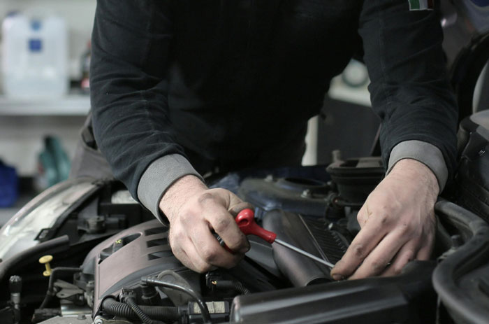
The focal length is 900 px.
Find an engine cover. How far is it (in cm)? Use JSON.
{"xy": [129, 259], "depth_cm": 124.9}
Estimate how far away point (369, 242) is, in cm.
114.6
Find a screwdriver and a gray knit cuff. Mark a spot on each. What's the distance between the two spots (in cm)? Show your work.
Screwdriver: pixel (267, 235), depth: about 118.6 cm
Gray knit cuff: pixel (162, 180), depth: about 125.8 cm
Difference in the image plane: about 16.2 cm
Depth difference = 125.8 - 118.6 = 7.2 cm
Total distance = sqrt(difference in the image plane^2 + depth difference^2) = sqrt(16.2^2 + 7.2^2) = 17.7 cm
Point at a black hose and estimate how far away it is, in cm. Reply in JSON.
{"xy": [52, 283], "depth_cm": 133.5}
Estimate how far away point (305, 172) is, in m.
1.720
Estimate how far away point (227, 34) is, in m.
1.552
